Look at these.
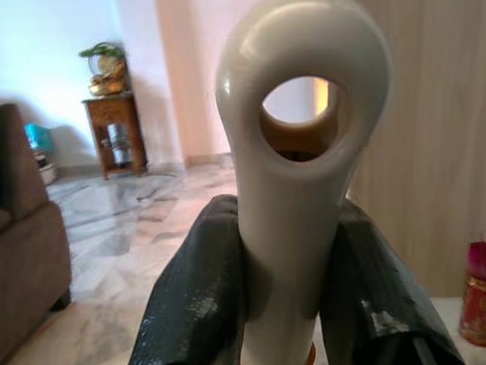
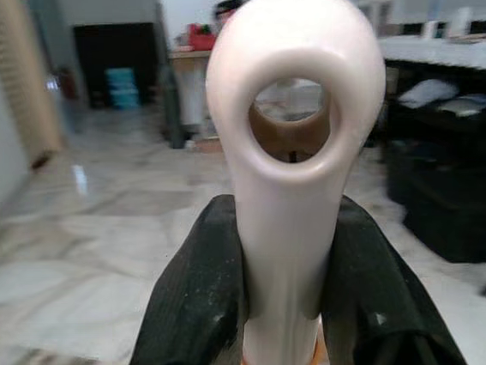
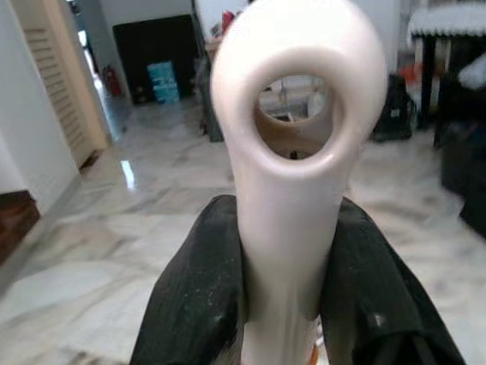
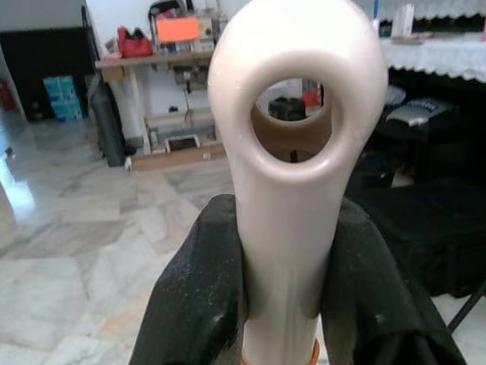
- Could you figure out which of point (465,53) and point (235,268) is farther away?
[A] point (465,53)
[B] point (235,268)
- [A]
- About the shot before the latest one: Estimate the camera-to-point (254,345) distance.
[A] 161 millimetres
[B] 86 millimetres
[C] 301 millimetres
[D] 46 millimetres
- [B]
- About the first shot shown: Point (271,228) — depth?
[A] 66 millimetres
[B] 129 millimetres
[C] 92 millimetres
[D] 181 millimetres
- [A]
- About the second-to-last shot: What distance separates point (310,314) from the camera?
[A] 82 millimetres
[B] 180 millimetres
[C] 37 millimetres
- [A]
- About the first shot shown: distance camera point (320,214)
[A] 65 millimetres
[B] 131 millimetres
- [A]
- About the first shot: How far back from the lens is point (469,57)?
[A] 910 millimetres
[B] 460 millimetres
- [A]
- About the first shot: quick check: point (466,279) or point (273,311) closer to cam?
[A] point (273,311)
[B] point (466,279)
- [A]
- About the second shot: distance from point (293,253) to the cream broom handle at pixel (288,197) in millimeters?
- 13 millimetres
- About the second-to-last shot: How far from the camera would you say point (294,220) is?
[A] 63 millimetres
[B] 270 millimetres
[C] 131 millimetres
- [A]
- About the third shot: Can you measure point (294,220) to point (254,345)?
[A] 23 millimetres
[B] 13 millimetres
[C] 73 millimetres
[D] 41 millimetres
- [D]
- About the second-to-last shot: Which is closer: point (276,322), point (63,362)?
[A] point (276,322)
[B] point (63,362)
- [A]
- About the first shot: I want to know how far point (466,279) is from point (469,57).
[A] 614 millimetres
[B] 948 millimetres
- [A]
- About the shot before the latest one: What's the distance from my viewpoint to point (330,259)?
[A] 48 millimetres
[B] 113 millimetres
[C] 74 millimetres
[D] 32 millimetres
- [C]
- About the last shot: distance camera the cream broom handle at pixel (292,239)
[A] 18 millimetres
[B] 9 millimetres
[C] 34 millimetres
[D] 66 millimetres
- [D]
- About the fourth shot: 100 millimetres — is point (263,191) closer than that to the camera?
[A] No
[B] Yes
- [B]
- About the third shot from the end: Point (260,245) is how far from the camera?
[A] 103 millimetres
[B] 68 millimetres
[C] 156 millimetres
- [B]
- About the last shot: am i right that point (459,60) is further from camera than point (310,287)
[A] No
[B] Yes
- [B]
